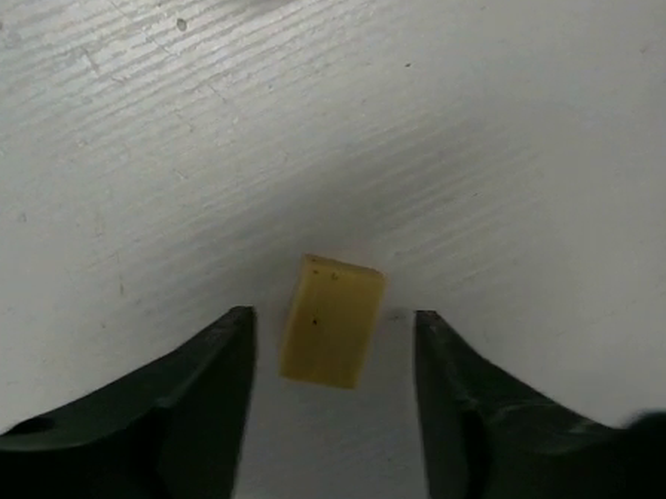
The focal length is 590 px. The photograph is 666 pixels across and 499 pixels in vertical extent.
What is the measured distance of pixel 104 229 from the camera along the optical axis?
0.156 meters

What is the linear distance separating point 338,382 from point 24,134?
103mm

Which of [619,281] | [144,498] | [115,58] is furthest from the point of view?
[619,281]

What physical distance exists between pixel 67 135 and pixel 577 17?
0.137 meters

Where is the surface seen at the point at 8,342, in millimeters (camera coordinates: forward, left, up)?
(160, 88, -25)

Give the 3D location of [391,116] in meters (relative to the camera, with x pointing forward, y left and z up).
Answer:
(0.156, -0.016, 0.035)

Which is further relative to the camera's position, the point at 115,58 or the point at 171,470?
the point at 115,58

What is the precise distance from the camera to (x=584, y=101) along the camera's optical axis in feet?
0.523

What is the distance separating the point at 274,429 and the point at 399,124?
0.313ft

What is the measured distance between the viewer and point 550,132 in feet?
0.527

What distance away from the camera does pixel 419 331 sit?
0.137 m

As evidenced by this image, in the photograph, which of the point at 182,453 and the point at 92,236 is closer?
the point at 182,453

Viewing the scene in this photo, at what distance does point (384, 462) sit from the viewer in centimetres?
17.9

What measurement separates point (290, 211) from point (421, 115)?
0.144ft

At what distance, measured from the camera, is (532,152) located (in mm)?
161

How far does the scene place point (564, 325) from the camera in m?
0.174

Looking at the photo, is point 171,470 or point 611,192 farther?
point 611,192

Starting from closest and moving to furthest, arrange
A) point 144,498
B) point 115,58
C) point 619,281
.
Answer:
1. point 144,498
2. point 115,58
3. point 619,281

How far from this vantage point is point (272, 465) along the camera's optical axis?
6.92 inches

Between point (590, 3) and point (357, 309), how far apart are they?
0.103 metres

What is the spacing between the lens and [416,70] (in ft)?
0.505

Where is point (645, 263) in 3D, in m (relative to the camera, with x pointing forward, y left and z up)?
(0.172, -0.094, -0.004)
